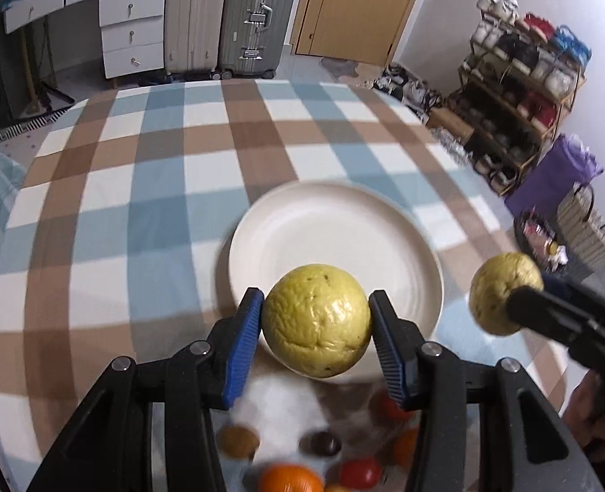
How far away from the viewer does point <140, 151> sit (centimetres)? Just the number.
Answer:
31.3
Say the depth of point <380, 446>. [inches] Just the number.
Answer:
7.4
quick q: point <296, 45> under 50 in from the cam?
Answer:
no
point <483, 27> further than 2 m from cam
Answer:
no
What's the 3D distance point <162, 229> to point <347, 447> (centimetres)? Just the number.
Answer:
27.1
